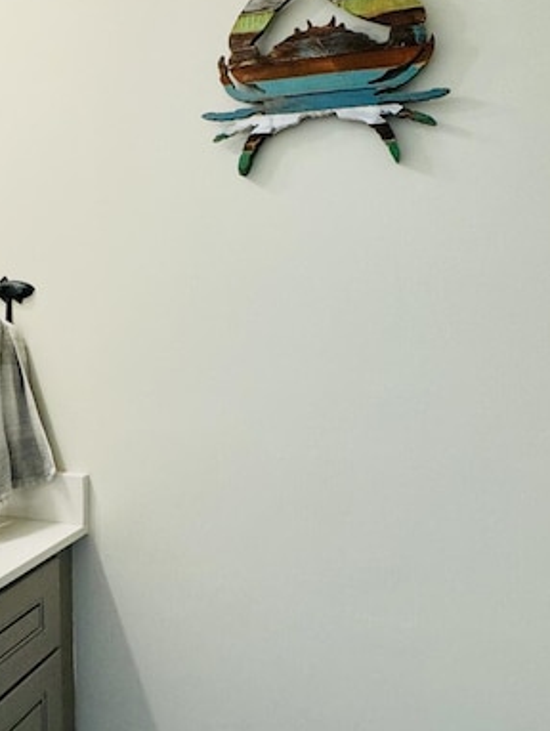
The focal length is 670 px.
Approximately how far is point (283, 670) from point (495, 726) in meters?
0.36

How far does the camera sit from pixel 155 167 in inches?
48.6

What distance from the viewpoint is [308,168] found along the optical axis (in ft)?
3.84

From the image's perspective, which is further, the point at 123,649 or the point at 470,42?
the point at 123,649

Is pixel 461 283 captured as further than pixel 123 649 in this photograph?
No

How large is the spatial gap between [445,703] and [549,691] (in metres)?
0.16

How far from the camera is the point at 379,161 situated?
1.14 m

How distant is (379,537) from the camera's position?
121cm

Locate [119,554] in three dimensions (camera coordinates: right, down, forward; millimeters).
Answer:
(-320, 375, 1347)

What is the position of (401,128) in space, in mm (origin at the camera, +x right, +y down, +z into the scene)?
(204, -397, 1125)

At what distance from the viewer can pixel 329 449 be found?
122cm

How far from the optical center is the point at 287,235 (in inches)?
46.9

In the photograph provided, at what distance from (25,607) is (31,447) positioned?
30 centimetres

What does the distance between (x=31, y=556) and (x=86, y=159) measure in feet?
2.49

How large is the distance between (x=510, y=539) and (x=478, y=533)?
0.16 feet

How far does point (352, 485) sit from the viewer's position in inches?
47.8

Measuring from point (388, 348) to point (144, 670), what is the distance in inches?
31.6

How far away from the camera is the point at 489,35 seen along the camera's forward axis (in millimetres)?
1075

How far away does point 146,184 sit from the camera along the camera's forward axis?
4.08 ft

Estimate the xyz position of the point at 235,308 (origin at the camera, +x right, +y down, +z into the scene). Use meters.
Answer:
(-0.08, -0.11, 1.23)
